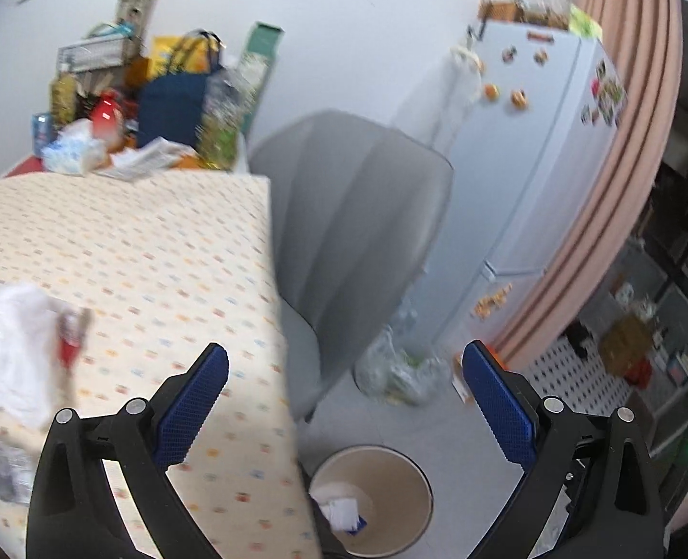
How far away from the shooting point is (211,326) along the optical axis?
0.259m

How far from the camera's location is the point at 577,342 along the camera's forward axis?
1.746 m

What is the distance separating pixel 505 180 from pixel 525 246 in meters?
0.233

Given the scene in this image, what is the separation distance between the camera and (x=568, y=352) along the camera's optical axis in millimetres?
1647

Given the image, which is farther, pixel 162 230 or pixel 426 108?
pixel 426 108

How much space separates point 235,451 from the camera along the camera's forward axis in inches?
7.07

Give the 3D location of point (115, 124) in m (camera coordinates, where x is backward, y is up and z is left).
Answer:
(-0.436, 0.334, 0.509)

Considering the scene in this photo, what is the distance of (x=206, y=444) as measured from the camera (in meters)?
0.175

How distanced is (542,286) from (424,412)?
740mm

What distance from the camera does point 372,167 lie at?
56.7 centimetres

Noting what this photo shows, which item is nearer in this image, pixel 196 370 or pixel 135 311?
pixel 196 370

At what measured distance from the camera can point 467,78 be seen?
82.6 centimetres

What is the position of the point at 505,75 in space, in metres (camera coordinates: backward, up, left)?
(-0.697, 0.669, -0.544)

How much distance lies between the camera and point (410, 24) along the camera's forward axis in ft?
2.404

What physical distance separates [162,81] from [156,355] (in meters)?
0.587

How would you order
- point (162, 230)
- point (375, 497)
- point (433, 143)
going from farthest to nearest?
point (433, 143) > point (375, 497) > point (162, 230)

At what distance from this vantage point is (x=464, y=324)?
1.030 meters

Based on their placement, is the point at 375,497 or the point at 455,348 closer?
the point at 375,497

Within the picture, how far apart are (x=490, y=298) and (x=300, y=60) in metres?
1.047

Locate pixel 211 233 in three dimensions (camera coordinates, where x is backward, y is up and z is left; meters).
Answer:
(-0.365, 0.060, 0.178)

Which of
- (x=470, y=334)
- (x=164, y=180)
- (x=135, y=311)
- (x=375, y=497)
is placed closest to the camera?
(x=135, y=311)

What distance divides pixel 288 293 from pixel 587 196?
3.873ft

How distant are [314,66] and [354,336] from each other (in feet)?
2.760
